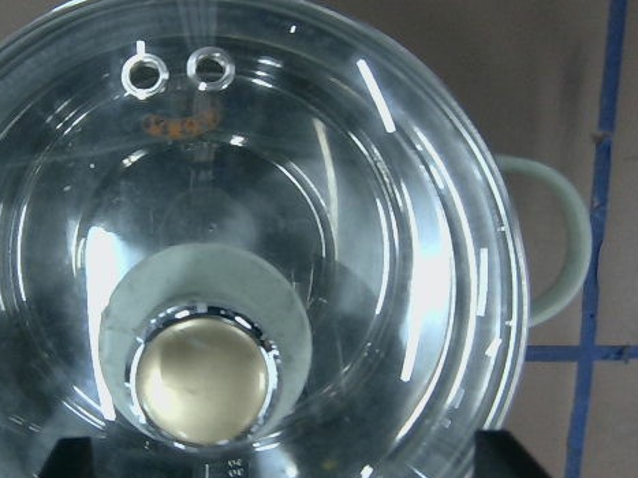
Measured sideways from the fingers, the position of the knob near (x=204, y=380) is 0.8 inches to the left.
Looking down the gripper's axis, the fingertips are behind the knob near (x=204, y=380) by 0.8 inches.
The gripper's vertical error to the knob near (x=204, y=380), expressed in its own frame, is 0.4 inches up.
